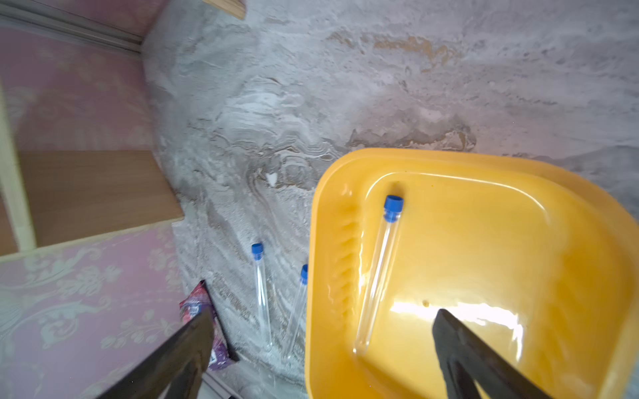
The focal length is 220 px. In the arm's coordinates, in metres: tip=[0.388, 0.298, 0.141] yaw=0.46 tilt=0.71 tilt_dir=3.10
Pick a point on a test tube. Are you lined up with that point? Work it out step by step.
Test tube: at (393, 205)
Where the gripper would land if lowered straight down: (409, 240)
Error right in the image ≈ -0.010 m
Error up in the image ≈ 0.029 m
Image right, in the arm's axes = (cos(yaw), sin(yaw)) = (cos(0.46), sin(0.46)) = (0.896, 0.444)
Image up, in the arm's axes = (-sin(yaw), cos(yaw)) = (-0.444, 0.896)
Move = error right · image right + error up · image up = -0.010 · (0.896, 0.444) + 0.029 · (-0.444, 0.896) = (-0.022, 0.022) m
New position = tip + move = (0.388, 0.298) + (-0.022, 0.022) = (0.366, 0.320) m
Length of the move = √((-0.022)² + 0.022²) = 0.031 m
Lined up (within 0.02 m)? 0.031 ≥ 0.02, so no
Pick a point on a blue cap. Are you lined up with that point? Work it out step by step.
Blue cap: at (258, 248)
Where the gripper would land if lowered straight down: (409, 240)
Error right in the image ≈ -0.205 m
Error up in the image ≈ -0.054 m
Image right, in the arm's axes = (cos(yaw), sin(yaw)) = (cos(0.46), sin(0.46)) = (0.896, 0.444)
Image up, in the arm's axes = (-sin(yaw), cos(yaw)) = (-0.444, 0.896)
Move = error right · image right + error up · image up = -0.205 · (0.896, 0.444) + (-0.054) · (-0.444, 0.896) = (-0.160, -0.139) m
New position = tip + move = (0.388, 0.298) + (-0.160, -0.139) = (0.228, 0.159) m
Length of the move = √((-0.160)² + (-0.139)²) = 0.212 m
Lined up (within 0.02 m)? 0.212 ≥ 0.02, so no
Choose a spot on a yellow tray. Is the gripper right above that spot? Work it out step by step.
Yellow tray: at (518, 244)
Where the gripper would land if lowered straight down: (409, 240)
Error right in the image ≈ 0.071 m
Error up in the image ≈ 0.013 m
Image right, in the arm's axes = (cos(yaw), sin(yaw)) = (cos(0.46), sin(0.46)) = (0.896, 0.444)
Image up, in the arm's axes = (-sin(yaw), cos(yaw)) = (-0.444, 0.896)
Move = error right · image right + error up · image up = 0.071 · (0.896, 0.444) + 0.013 · (-0.444, 0.896) = (0.058, 0.043) m
New position = tip + move = (0.388, 0.298) + (0.058, 0.043) = (0.446, 0.341) m
Length of the move = √(0.058² + 0.043²) = 0.072 m
Lined up (within 0.02 m)? 0.072 ≥ 0.02, so no
